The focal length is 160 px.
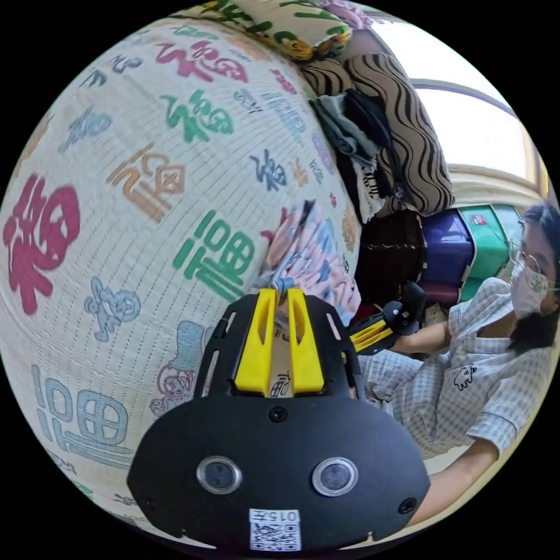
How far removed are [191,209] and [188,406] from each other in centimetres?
16.1

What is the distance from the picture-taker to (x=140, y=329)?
0.11 m

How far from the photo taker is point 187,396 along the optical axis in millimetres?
136

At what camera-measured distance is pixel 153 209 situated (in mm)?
109

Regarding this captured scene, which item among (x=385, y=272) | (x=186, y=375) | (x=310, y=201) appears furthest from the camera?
(x=385, y=272)

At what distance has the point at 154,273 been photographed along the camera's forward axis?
0.12 metres

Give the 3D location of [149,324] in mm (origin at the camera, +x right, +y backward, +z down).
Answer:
(-116, -114, 34)

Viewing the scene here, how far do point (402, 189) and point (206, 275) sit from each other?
1094mm

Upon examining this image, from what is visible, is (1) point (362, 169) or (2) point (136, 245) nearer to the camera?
(2) point (136, 245)

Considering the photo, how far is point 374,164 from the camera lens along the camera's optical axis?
441mm

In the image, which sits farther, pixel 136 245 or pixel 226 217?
pixel 226 217

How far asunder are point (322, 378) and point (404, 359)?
586 mm

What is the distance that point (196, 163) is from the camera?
13.0cm

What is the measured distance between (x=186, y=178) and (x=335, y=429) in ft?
0.69

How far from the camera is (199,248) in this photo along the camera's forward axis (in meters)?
0.15

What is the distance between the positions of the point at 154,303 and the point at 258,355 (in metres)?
0.11

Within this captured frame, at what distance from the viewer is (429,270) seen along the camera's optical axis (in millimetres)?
720

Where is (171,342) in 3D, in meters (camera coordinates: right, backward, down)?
(-0.105, -0.130, 0.053)

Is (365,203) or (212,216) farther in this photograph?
(365,203)

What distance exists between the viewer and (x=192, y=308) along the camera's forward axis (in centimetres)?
14.9

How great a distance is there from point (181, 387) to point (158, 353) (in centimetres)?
4.7

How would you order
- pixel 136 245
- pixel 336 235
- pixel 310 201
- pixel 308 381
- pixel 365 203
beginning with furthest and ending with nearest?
pixel 365 203 > pixel 336 235 > pixel 310 201 > pixel 136 245 > pixel 308 381

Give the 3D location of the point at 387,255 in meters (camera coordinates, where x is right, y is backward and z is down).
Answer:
(0.550, -0.745, -0.162)
